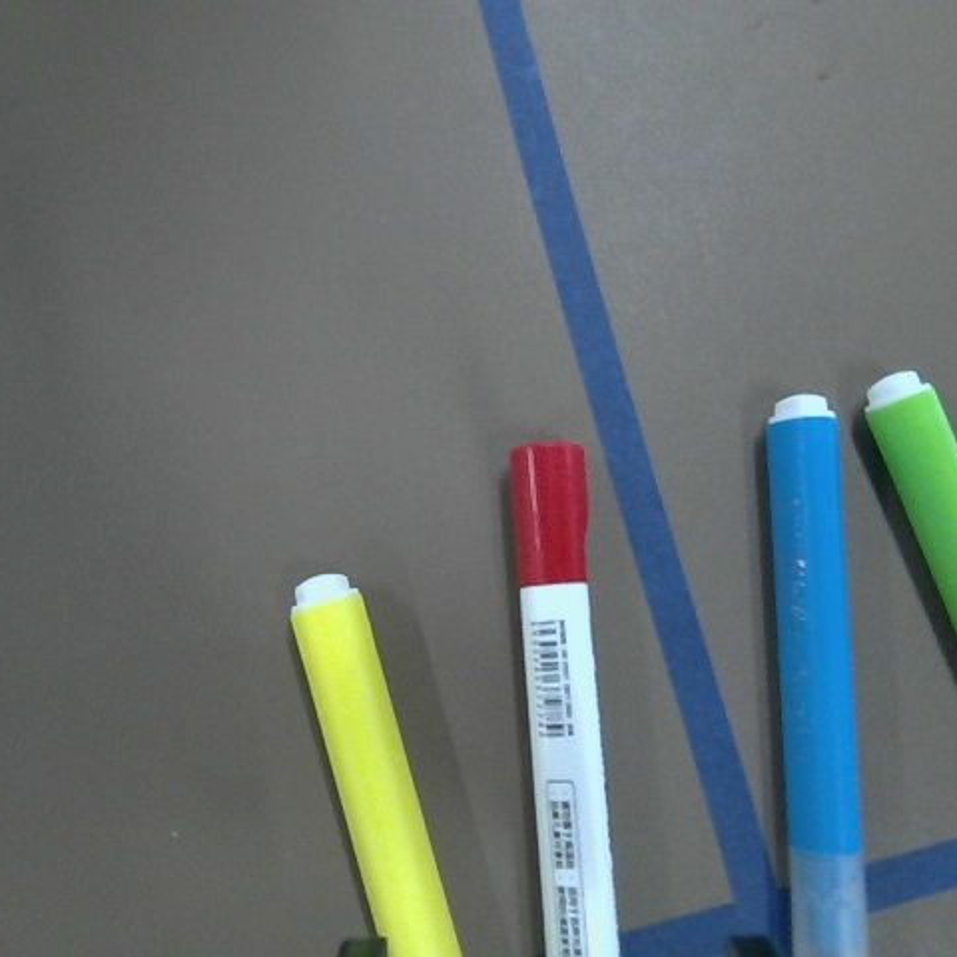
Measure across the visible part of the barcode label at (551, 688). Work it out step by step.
True size ≈ 2.4 cm
Edge pixels: (546, 620), (556, 736)
Apparent size = √((556 − 546)² + (736 − 620)²) = 116 px
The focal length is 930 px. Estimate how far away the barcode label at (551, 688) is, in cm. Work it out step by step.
Depth = focal length × true size / apparent size = 930 × 2.4 / 116 = 19.2 cm
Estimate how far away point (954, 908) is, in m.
0.204
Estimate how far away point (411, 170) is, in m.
0.227
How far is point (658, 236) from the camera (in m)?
0.226
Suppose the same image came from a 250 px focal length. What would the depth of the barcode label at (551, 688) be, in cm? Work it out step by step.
Depth = focal length × true size / apparent size = 250 × 2.4 / 116 = 5.2 cm
